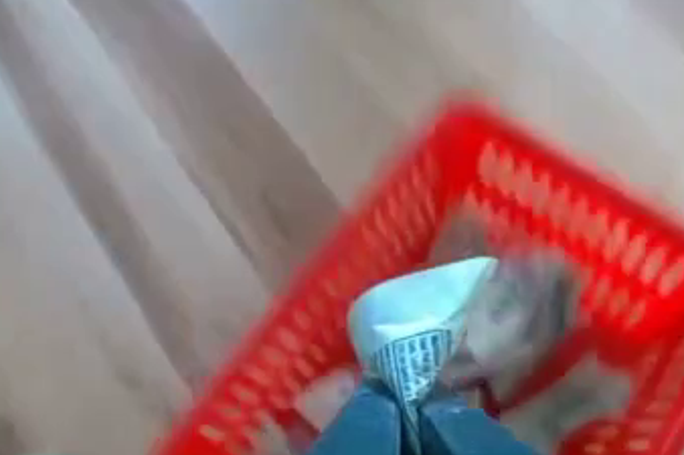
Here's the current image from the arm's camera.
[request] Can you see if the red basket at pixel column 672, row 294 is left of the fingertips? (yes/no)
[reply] No.
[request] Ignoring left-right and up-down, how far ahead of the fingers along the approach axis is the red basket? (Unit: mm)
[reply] Roughly 107 millimeters.
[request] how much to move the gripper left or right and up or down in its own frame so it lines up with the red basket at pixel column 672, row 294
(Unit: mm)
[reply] Right: 95 millimeters, down: 22 millimeters.
